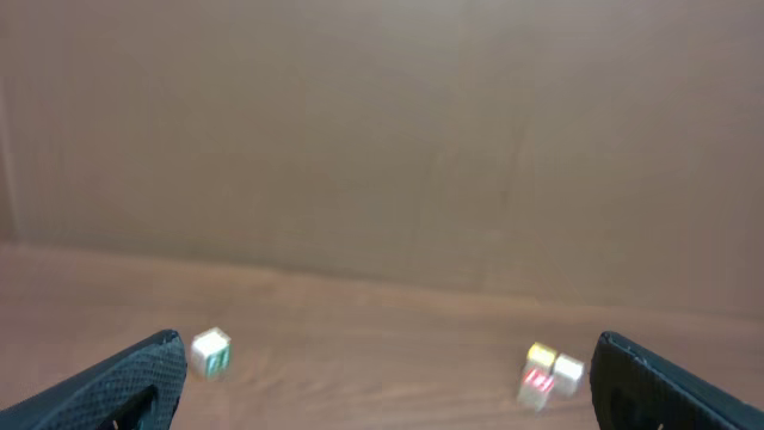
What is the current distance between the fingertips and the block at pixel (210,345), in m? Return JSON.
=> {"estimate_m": 0.388}
